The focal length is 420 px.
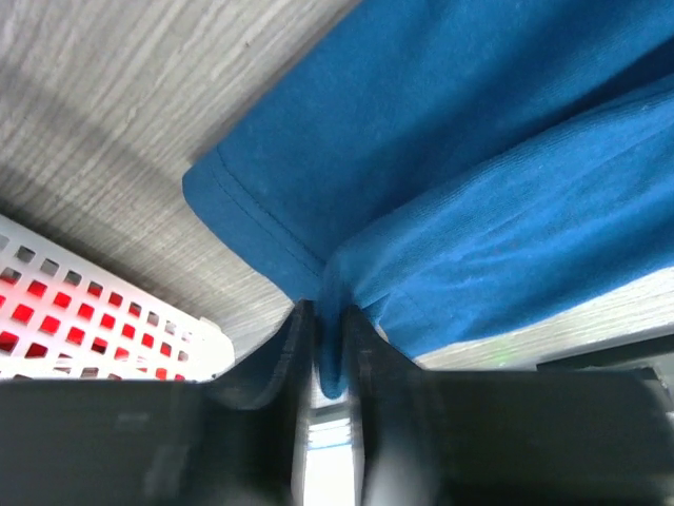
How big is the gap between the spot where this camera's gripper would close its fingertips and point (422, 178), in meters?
0.059

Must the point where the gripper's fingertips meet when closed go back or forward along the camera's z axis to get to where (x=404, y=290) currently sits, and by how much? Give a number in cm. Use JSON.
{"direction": "forward", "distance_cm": 6.0}

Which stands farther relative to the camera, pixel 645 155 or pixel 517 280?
pixel 517 280

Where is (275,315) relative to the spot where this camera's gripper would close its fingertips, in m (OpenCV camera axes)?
(-0.035, 0.019, 0.105)

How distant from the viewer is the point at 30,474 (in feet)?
0.096

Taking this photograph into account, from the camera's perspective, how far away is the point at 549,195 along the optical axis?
14.9cm

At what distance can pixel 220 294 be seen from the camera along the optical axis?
0.239 metres

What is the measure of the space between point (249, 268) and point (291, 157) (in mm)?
82

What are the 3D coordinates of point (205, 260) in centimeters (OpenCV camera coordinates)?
(-6.8, 0.3, 21.4)

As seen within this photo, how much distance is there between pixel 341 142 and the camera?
147 mm

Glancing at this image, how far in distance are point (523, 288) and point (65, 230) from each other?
0.740 ft

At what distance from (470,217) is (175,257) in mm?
147

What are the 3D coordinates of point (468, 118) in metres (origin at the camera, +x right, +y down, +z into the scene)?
(0.043, -0.045, 0.137)

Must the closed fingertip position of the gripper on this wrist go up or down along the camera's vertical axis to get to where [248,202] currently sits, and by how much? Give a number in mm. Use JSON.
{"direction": "up", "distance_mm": 40}

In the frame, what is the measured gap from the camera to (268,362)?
0.086m

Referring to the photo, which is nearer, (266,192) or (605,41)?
(605,41)

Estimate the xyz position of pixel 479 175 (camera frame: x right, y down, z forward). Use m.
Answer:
(0.048, -0.027, 0.141)

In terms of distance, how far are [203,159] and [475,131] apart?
101mm

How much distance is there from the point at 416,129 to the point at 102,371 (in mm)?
159

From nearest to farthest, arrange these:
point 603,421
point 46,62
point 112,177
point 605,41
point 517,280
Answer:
point 603,421
point 605,41
point 46,62
point 112,177
point 517,280

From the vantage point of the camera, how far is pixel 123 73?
0.444 feet

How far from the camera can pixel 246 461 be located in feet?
0.129

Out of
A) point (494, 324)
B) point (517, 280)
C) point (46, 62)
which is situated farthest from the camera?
point (494, 324)

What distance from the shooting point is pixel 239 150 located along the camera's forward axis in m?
0.153

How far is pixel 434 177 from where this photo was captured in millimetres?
153

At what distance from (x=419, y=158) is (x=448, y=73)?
32 millimetres
